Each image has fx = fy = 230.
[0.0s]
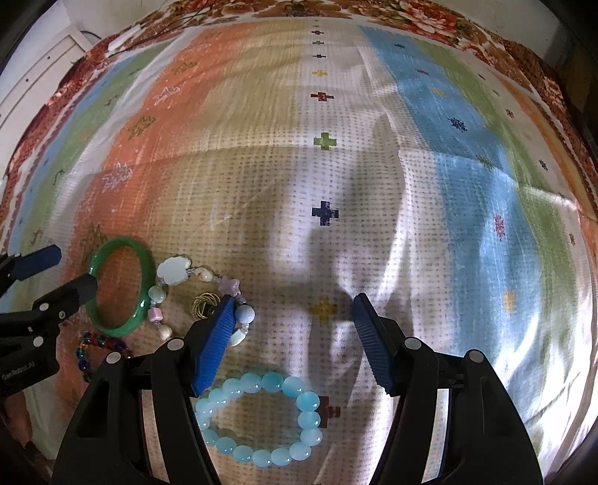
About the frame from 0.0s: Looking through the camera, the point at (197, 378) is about 63mm away.
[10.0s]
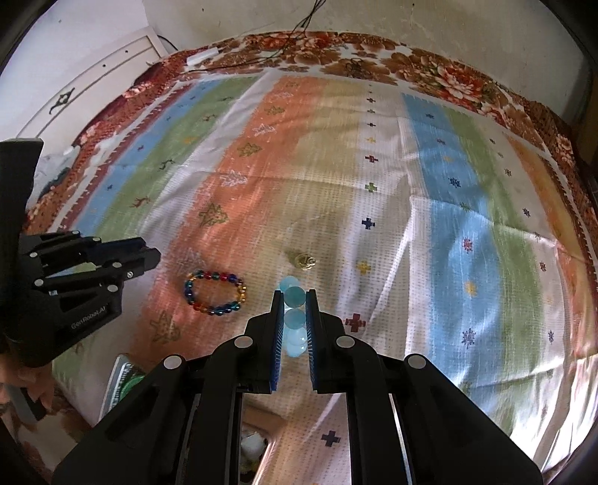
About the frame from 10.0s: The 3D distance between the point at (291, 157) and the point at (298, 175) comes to 42mm.
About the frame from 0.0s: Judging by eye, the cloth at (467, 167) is 140mm from the camera.
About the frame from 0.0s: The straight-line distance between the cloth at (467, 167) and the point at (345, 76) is 150mm.
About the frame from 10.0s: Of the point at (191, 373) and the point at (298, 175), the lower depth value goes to the point at (191, 373).
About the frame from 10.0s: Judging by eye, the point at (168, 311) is 213mm from the camera.
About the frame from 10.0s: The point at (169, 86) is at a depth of 552mm.
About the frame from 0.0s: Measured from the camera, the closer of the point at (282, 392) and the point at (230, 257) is the point at (282, 392).
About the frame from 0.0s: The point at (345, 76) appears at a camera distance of 188mm.
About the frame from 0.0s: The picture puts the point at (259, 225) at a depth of 131mm.
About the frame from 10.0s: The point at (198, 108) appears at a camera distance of 434mm.
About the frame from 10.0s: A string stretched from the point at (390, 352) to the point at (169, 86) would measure 901mm.
